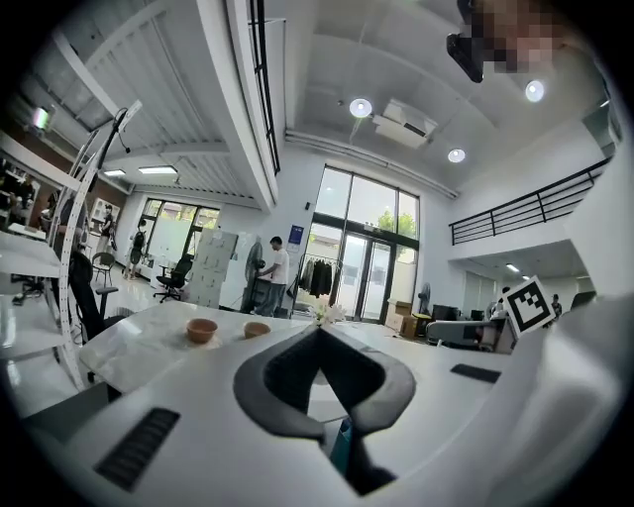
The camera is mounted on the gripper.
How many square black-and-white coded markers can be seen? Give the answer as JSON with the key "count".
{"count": 1}
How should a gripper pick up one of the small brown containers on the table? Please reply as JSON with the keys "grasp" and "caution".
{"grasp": "pinch the rim or close gently around the sides", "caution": "use light force and keep it level in case it is fragile or holds something"}
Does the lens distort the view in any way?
Yes, strong fisheye curving with dark corners.
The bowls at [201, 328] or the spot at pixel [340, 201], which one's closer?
the bowls at [201, 328]
